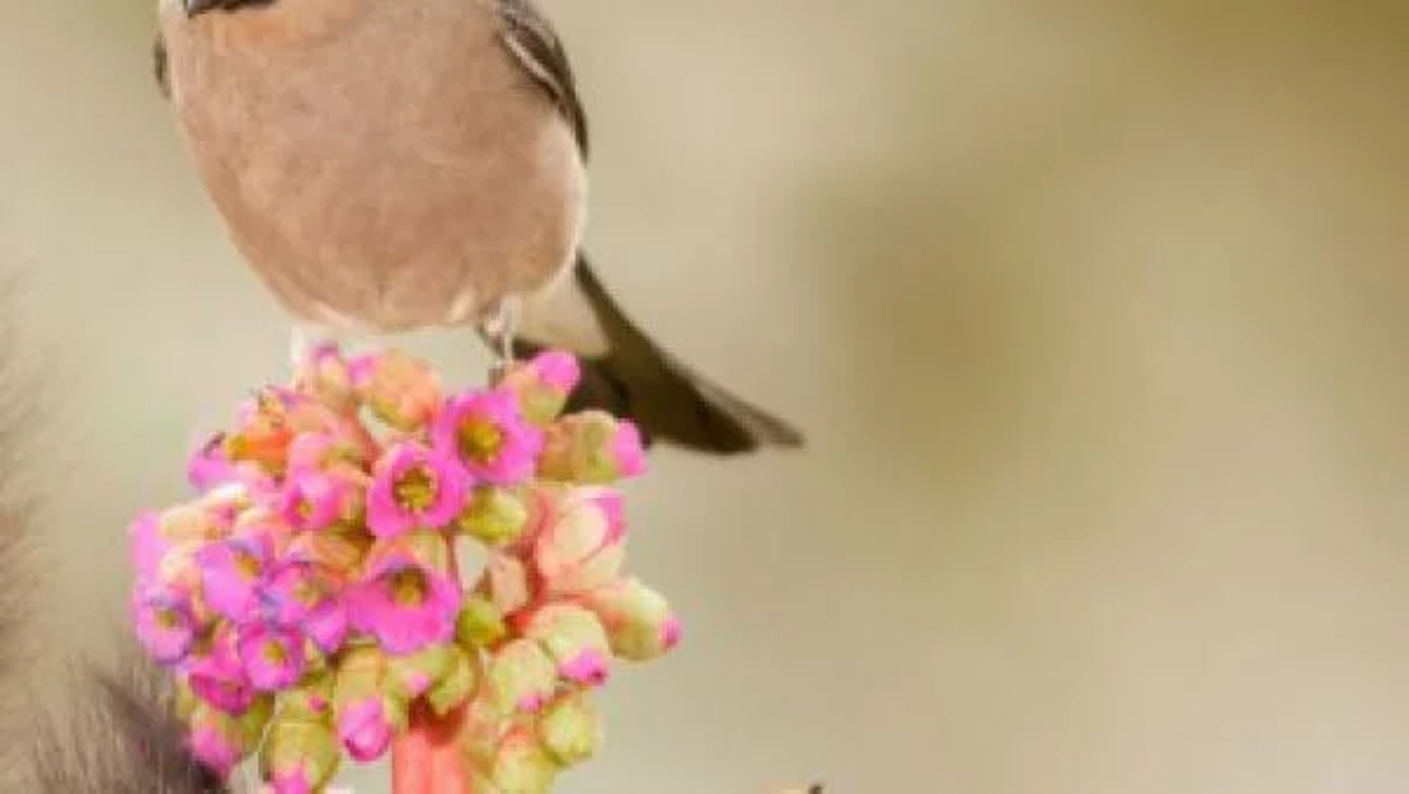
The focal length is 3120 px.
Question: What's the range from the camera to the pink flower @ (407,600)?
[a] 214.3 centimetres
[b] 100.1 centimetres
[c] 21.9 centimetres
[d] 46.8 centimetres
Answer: [d] 46.8 centimetres

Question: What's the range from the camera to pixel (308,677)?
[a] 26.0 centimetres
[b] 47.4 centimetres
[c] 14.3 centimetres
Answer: [b] 47.4 centimetres

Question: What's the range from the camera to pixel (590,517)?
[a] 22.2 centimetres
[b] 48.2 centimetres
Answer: [b] 48.2 centimetres

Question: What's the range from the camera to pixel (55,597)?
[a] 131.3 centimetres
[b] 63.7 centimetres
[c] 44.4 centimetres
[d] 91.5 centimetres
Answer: [b] 63.7 centimetres

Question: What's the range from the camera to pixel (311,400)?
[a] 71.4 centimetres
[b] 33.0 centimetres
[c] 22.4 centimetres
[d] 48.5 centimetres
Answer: [d] 48.5 centimetres

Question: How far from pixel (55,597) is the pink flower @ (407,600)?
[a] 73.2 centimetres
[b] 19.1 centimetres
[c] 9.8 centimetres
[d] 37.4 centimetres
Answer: [b] 19.1 centimetres

